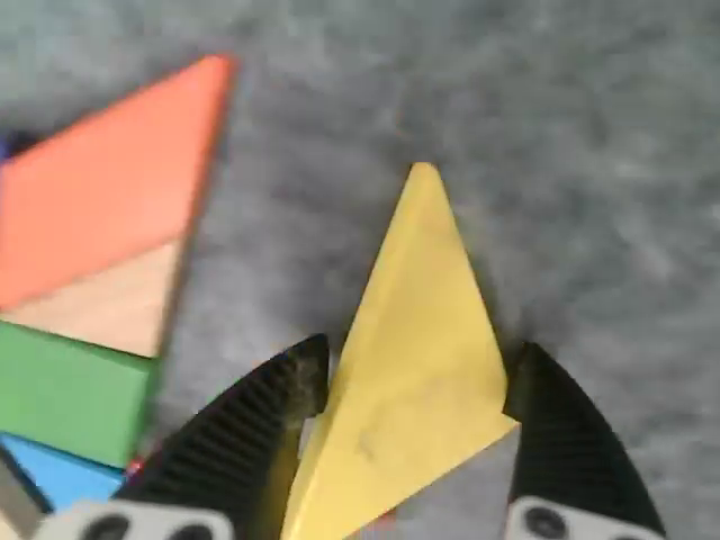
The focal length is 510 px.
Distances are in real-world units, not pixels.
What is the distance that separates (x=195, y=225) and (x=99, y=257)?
21mm

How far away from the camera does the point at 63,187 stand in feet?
0.338

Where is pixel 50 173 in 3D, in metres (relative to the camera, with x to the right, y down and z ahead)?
(-0.061, -0.018, 0.102)

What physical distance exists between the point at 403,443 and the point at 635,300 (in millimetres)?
61

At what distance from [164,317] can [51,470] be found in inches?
2.51

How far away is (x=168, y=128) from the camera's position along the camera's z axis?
9.6cm

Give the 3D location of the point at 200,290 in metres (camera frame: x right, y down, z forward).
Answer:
(-0.035, 0.006, 0.118)

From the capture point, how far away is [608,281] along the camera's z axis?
0.110 m

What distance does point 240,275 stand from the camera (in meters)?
0.116

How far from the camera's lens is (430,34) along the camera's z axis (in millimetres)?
91

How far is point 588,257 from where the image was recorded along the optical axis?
0.354 feet

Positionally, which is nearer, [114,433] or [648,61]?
[648,61]

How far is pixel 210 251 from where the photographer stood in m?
0.113

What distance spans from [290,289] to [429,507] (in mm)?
79

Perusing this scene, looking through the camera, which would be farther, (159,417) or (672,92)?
(159,417)

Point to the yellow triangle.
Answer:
[410,338]

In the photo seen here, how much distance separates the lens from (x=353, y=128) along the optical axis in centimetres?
9.9
